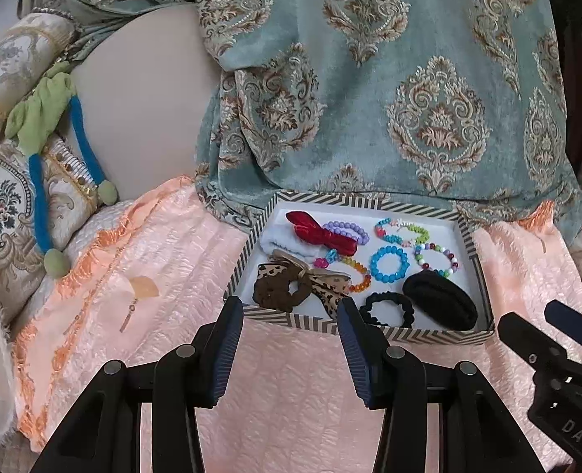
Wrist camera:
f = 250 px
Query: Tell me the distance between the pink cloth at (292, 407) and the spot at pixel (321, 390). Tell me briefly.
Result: That's roughly 3.5 centimeters.
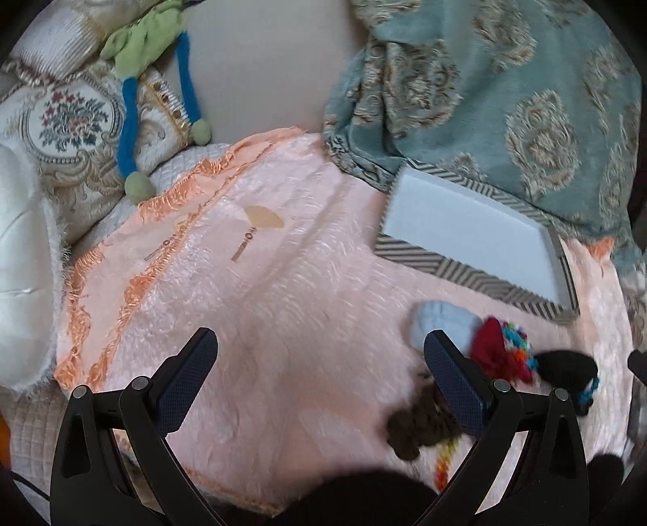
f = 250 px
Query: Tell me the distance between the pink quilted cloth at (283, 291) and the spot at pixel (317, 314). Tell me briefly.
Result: That's roughly 3.8 centimeters.
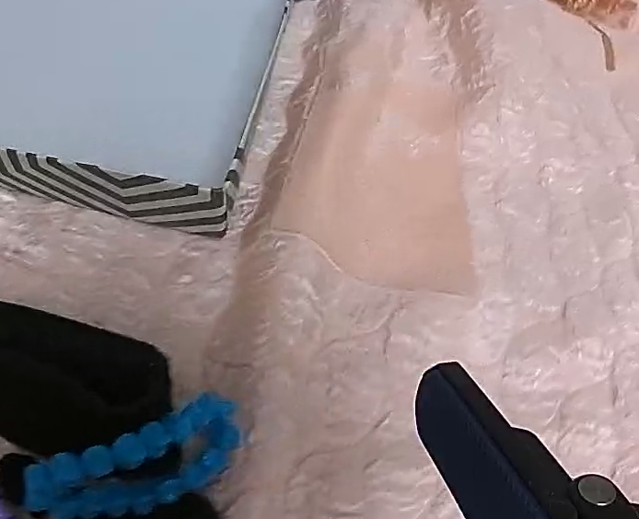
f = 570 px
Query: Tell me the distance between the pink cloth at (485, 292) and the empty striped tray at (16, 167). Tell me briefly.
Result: That's roughly 21.6 centimeters.
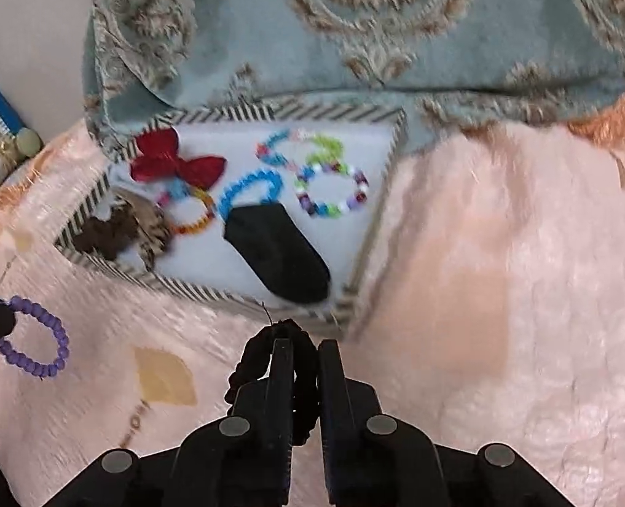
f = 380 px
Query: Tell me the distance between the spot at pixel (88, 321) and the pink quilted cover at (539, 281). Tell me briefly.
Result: That's roughly 38.4 centimeters.
